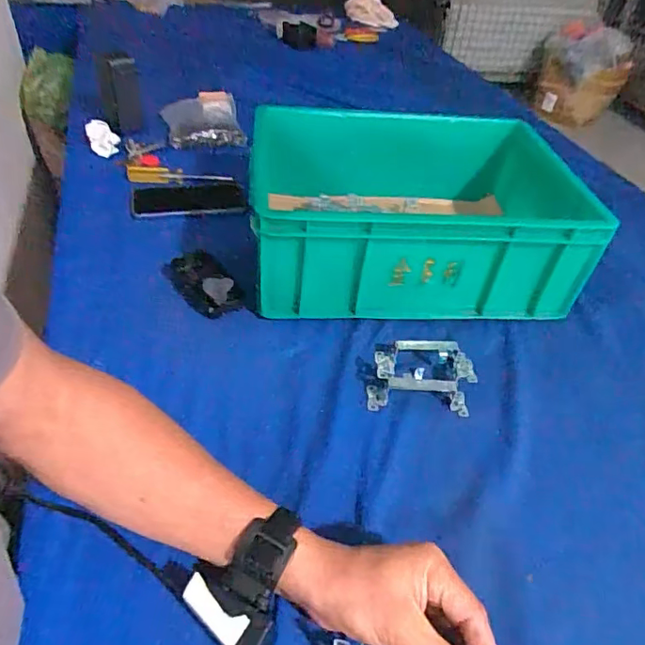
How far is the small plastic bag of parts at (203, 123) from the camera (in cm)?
99.8
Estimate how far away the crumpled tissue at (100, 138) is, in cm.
89.1
